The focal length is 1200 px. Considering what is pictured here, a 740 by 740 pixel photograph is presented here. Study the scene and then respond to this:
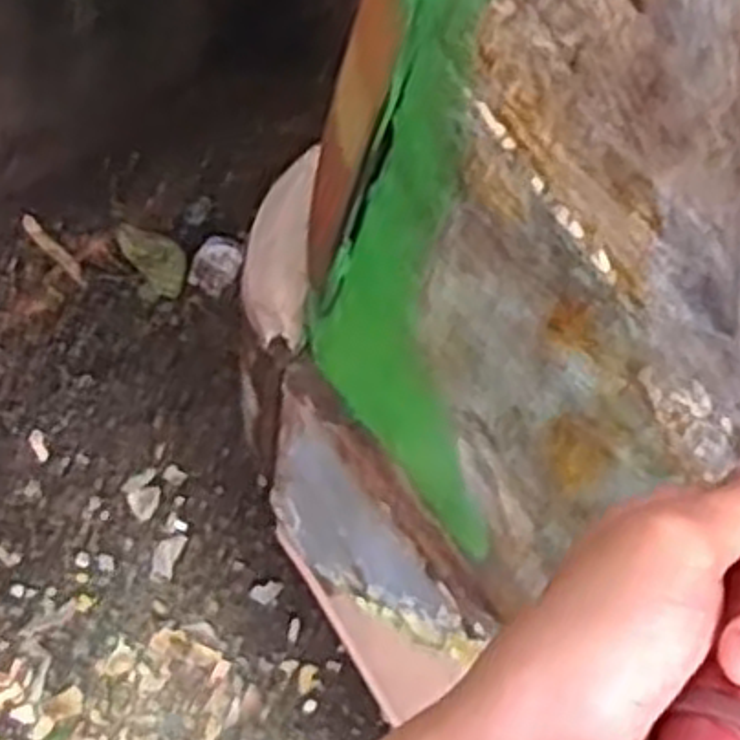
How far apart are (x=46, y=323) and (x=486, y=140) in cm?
121.7

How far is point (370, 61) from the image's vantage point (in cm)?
58.9

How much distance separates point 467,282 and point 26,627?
101.8 centimetres

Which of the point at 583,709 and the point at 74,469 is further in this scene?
the point at 74,469

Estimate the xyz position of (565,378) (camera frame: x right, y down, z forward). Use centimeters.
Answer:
(8.5, 0.5, 54.2)

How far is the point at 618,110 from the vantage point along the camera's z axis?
1.499 feet

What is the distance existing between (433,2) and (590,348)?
159 mm

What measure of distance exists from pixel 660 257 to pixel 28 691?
3.667 feet

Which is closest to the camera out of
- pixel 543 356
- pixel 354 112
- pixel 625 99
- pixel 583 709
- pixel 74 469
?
pixel 583 709

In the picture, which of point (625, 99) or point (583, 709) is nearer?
point (583, 709)

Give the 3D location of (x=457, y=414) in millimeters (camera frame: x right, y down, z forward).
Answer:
(45, 25, 640)

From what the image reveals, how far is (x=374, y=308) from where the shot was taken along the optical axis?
682 millimetres

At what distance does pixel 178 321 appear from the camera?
1674 mm

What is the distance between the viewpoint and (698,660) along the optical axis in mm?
274

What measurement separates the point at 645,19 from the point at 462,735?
0.27m

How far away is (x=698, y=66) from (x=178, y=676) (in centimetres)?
115.4

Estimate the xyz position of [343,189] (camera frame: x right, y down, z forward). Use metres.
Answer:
(-0.015, -0.095, 0.649)

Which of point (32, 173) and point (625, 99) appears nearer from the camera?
point (625, 99)

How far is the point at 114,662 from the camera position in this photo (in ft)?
4.62

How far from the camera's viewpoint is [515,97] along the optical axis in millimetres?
495

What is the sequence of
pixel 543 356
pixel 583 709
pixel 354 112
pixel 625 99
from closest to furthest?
1. pixel 583 709
2. pixel 625 99
3. pixel 543 356
4. pixel 354 112

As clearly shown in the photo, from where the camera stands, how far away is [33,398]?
1563mm

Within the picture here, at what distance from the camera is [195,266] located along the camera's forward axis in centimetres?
171.6
